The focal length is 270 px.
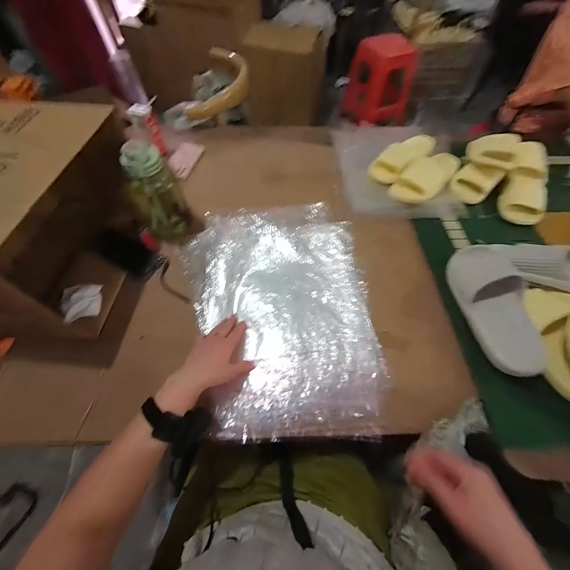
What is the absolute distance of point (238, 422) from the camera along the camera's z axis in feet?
1.509

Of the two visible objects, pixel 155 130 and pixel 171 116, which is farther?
pixel 171 116

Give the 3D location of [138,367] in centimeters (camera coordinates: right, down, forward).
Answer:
(-31.6, 17.7, 57.3)

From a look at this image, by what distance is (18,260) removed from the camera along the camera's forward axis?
1.751 ft

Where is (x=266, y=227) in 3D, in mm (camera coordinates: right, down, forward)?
(-47, -145, 675)

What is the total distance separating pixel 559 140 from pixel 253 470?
1534mm

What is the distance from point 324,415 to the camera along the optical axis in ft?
1.557

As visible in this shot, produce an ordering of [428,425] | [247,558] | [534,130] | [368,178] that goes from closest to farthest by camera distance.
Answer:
1. [247,558]
2. [428,425]
3. [368,178]
4. [534,130]

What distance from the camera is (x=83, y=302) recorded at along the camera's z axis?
0.558m

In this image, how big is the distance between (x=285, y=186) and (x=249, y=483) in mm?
727

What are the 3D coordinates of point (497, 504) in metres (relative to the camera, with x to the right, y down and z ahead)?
(0.240, 0.248, 0.300)

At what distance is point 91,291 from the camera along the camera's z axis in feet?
1.905

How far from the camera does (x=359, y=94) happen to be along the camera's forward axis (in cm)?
212.7

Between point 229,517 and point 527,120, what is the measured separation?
5.432 ft

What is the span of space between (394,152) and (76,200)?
2.843ft

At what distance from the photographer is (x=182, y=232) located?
0.697 metres

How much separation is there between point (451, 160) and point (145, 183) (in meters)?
0.873

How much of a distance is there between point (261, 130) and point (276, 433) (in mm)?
1026

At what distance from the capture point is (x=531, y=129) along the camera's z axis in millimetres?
1083

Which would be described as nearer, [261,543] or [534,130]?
[261,543]

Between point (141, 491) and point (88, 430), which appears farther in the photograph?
point (88, 430)

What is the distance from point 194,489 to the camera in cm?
51.2

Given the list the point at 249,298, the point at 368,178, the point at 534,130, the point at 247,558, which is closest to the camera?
the point at 247,558
